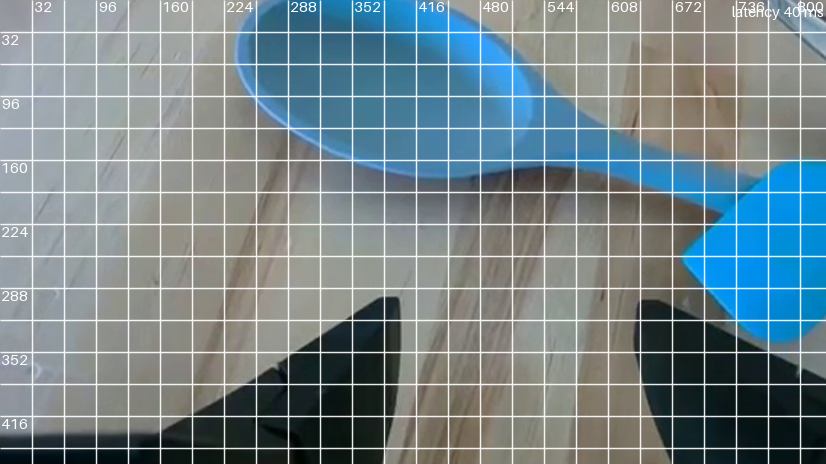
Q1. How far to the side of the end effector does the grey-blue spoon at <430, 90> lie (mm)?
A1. left 22 millimetres

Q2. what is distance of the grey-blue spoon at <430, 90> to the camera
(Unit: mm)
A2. approximately 159 millimetres

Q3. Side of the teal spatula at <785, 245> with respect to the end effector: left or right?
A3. right

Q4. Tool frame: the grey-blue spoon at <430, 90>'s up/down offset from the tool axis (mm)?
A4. up 37 millimetres

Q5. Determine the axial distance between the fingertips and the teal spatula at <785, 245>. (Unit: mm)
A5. approximately 47 millimetres

